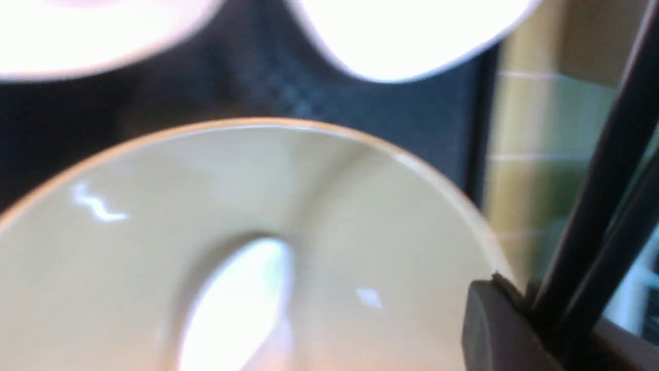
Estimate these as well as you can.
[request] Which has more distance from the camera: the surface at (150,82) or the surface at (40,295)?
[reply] The surface at (40,295).
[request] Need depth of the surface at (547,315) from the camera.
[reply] 4 inches.
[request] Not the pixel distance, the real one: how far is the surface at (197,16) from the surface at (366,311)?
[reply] 7 inches.
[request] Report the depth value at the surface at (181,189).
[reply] 12 inches.
